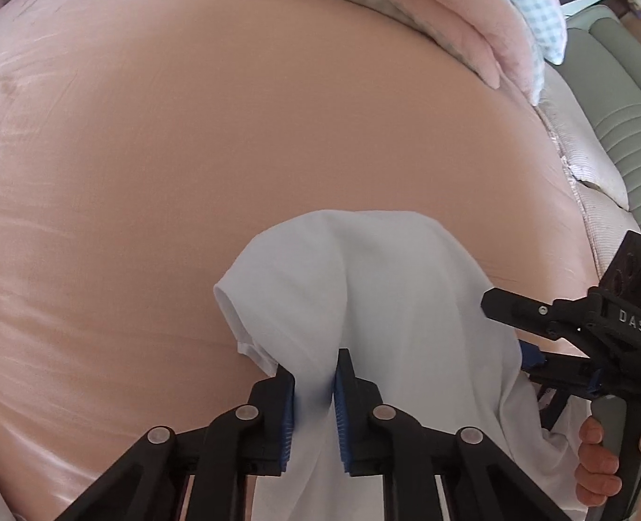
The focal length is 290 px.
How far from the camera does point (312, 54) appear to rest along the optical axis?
0.994 feet

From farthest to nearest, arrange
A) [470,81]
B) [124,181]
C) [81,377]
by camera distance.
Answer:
[470,81]
[124,181]
[81,377]

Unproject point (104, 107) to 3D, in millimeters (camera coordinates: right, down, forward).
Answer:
(-211, -157, 197)

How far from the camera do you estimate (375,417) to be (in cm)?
7.5

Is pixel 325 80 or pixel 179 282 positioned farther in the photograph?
pixel 325 80

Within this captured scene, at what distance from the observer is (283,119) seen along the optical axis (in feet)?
0.827

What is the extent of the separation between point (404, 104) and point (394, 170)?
123 millimetres

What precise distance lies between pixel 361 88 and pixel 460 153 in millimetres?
149

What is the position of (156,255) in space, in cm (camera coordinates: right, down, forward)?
(-11.6, -0.5, 18.3)

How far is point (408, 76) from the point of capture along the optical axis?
353 millimetres

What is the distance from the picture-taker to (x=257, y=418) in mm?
74

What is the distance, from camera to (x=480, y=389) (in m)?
0.195

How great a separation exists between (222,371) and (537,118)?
847mm

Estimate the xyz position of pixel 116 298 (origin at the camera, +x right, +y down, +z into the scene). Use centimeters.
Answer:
(-14.2, 2.4, 16.4)

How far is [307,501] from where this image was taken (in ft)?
0.456

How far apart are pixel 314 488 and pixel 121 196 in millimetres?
253

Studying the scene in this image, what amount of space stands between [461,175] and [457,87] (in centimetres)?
22.9

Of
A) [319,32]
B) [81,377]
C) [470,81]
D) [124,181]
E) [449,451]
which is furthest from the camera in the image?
[470,81]

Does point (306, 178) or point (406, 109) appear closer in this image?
point (306, 178)

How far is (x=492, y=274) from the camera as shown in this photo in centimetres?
27.7

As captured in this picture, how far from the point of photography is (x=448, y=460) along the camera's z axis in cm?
6.1

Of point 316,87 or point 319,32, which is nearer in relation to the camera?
point 316,87

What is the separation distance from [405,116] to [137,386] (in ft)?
1.246
